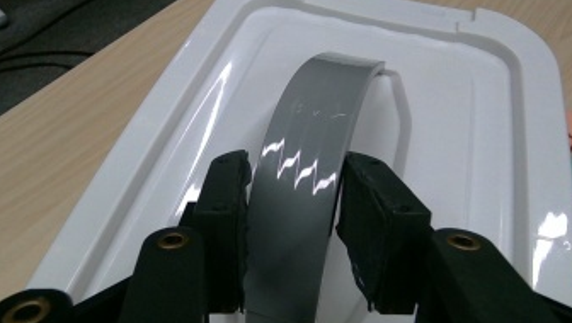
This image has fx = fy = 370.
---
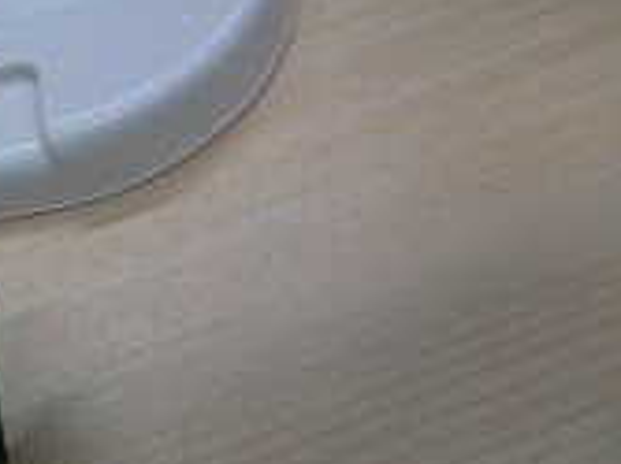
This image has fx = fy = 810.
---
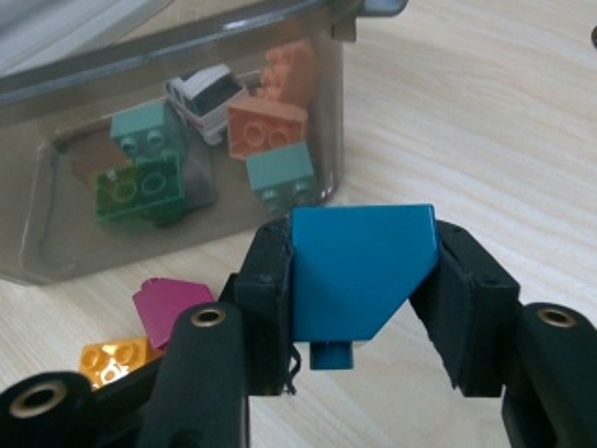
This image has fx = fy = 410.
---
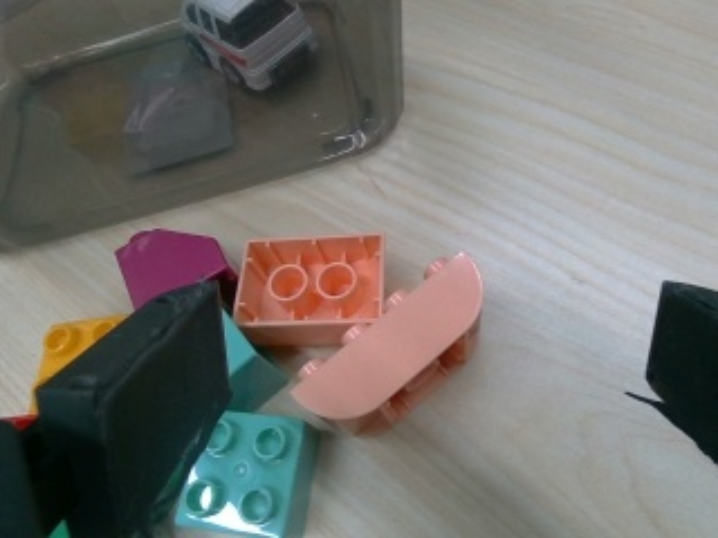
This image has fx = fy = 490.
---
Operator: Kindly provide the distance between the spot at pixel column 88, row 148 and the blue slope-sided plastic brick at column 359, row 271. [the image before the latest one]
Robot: 0.107 meters
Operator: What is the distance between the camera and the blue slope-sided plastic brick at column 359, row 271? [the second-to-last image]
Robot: 0.087 meters
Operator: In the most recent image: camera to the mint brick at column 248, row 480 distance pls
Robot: 0.135 meters
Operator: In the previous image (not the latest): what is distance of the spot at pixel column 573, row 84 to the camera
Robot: 0.237 meters
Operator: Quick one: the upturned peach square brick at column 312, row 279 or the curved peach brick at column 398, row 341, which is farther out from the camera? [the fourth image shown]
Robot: the upturned peach square brick
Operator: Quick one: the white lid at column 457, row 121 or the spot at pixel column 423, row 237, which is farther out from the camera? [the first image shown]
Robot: the white lid at column 457, row 121
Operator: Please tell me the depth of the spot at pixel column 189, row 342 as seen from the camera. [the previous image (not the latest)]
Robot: 0.065 meters
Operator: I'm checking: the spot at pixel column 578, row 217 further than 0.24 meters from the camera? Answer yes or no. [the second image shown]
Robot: no
